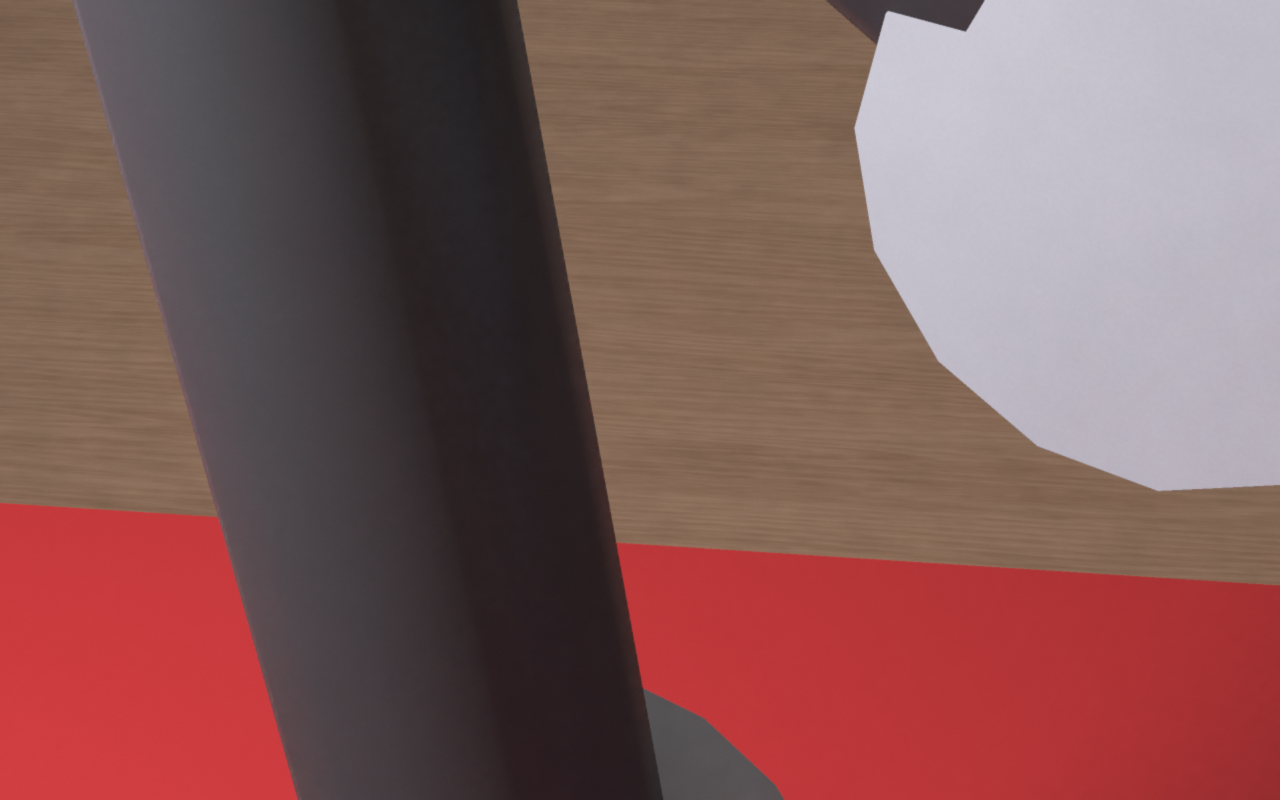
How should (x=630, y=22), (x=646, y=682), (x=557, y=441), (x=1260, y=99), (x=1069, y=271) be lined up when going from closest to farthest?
1. (x=1260, y=99)
2. (x=1069, y=271)
3. (x=557, y=441)
4. (x=646, y=682)
5. (x=630, y=22)

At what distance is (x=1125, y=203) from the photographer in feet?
1.181

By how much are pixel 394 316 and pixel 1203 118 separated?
15.2 centimetres

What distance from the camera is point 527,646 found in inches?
17.49

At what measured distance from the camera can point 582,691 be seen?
1.503 ft

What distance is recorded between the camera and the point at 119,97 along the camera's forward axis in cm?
39.6

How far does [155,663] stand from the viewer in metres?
0.860

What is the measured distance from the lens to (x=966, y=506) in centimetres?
211.7

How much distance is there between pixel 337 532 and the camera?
423 mm

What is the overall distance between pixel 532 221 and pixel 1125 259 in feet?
0.389

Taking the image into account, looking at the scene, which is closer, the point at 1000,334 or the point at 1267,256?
the point at 1267,256

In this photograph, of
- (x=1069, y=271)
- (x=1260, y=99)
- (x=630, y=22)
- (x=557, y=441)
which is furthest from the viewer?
(x=630, y=22)

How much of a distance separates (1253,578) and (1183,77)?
176.1cm

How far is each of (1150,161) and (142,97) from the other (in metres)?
0.180

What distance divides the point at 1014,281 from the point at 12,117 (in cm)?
267.0

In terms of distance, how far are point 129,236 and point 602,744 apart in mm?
2225

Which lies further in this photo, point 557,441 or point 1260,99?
point 557,441

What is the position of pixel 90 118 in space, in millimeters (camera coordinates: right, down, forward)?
(-738, -378, 2860)

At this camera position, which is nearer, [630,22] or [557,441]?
[557,441]

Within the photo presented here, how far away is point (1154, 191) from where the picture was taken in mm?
355

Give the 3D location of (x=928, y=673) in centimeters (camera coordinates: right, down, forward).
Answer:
(11.5, 10.9, 85.1)

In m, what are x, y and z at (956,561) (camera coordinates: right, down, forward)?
(0.304, 0.155, 2.044)

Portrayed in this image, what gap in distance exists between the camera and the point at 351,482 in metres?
0.417
